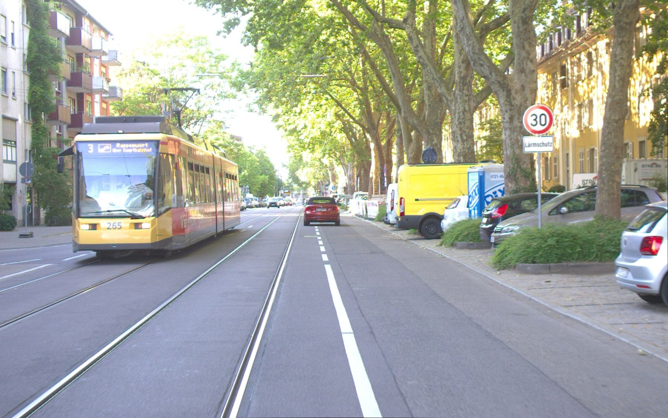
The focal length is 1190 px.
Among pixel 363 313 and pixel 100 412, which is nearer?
pixel 100 412

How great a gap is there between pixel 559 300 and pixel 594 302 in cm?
55

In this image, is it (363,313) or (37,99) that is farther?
(37,99)

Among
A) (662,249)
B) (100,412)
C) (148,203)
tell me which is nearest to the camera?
(100,412)

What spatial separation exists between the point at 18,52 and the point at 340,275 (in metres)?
44.9

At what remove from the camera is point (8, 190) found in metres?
54.4

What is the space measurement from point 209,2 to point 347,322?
31.0 m

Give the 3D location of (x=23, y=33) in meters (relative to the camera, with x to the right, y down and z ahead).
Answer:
(-16.51, -9.09, 63.74)

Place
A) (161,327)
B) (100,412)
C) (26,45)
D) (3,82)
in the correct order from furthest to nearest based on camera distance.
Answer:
(26,45), (3,82), (161,327), (100,412)

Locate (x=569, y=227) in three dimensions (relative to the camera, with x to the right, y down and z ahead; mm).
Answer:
(5253, 512, 26412)

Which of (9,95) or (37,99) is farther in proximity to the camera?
(37,99)

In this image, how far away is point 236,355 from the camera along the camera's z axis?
36.7 feet

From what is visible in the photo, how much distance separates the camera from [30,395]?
9154 millimetres

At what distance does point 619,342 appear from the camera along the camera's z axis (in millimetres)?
13110

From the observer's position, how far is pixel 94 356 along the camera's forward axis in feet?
37.1

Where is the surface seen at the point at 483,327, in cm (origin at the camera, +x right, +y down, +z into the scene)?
(178, 143, 1396)

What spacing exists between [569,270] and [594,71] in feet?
173

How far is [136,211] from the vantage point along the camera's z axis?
27.4 m

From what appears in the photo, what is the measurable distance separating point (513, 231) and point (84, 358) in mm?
16651

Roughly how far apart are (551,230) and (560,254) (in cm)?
87

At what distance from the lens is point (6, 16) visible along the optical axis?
2375 inches

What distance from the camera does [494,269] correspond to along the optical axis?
79.2 ft

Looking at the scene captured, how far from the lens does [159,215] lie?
27347mm
